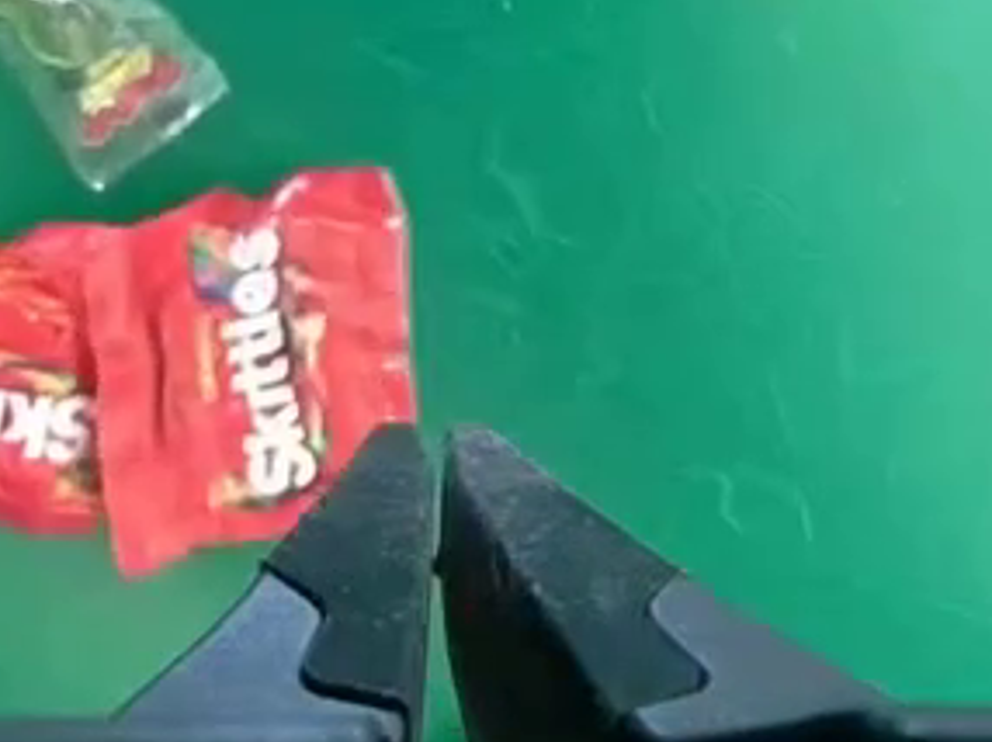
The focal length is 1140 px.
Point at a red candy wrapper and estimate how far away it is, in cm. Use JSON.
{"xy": [241, 289], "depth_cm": 24.6}
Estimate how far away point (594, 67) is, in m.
0.268
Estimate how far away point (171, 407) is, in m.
0.242
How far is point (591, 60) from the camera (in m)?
0.268
